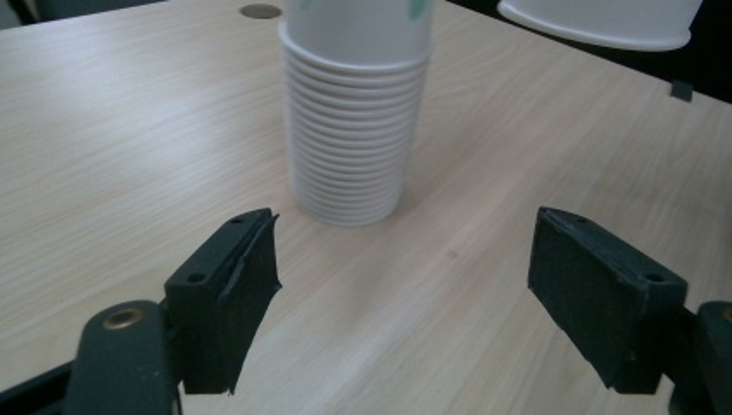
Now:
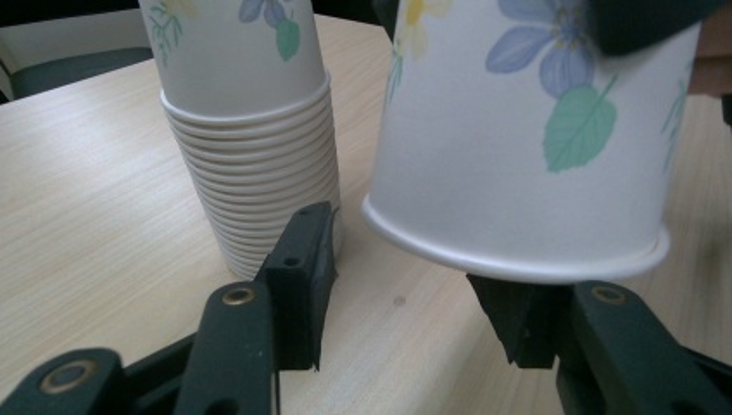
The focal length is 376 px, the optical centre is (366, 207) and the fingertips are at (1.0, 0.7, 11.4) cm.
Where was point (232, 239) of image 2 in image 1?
[311, 177]
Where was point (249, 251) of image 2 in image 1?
[326, 191]
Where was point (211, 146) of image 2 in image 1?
[319, 87]
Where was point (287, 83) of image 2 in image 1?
[404, 41]
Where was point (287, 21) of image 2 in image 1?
out of view
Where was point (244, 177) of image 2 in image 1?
[342, 120]
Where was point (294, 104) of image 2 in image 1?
[404, 62]
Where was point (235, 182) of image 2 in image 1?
[332, 124]
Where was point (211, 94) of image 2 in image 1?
[336, 38]
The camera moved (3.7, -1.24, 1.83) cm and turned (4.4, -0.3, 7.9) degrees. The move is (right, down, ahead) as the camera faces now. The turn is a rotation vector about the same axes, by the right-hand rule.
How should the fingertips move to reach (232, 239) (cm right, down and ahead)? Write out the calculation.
Match in image 1: (311, 177)
Lens distortion: small
With the camera's turn undone = (311, 177) rotated by (-4.4, 0.3, -7.9) degrees = (312, 214)
Disparity in x = 312 - 232 = 80 px
Pixels from centre = 312 - 366 = -54 px
Depth = (focal length * move right - pixels from centre * move ahead) / disparity = (376 * 3.7 - (-54) * 1.83) / 80 = (1391.2 - (-98.82)) / 80 = 1490.02 / 80 = 18.6 cm
Right of the camera = (x - centre x) * depth / focal length = (232 - 366) * 18.6 / 376 = -6.6 cm
Down from the camera = (y - centre y) * depth / focal length = (239 - 207) * 18.6 / 376 = 1.6 cm
From the fingertips = (right, down, depth) - fingertips = (-6.6, 1.6, 18.6) - (1.0, 0.7, 11.4) = (-7.6, 0.9, 7.2) cm
Is that point where the fingertips would close? no
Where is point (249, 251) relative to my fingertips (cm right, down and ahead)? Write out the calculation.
Match in image 1: (326, 191)
Lens distortion: small
With the camera's turn undone = (326, 191) rotated by (-4.4, 0.3, -7.9) degrees = (328, 225)
Disparity in x = 328 - 249 = 79 px
Pixels from centre = 328 - 366 = -38 px
Depth = (focal length * move right - pixels from centre * move ahead) / disparity = (376 * 3.7 - (-38) * 1.83) / 79 = (1391.2 - (-69.54)) / 79 = 1460.74 / 79 = 18.5 cm
Right of the camera = (x - centre x) * depth / focal length = (249 - 366) * 18.5 / 376 = -5.8 cm
Down from the camera = (y - centre y) * depth / focal length = (251 - 207) * 18.5 / 376 = 2.2 cm
From the fingertips = (right, down, depth) - fingertips = (-5.8, 2.2, 18.5) - (1.0, 0.7, 11.4) = (-6.8, 1.5, 7.1) cm
Is that point where the fingertips would close? no
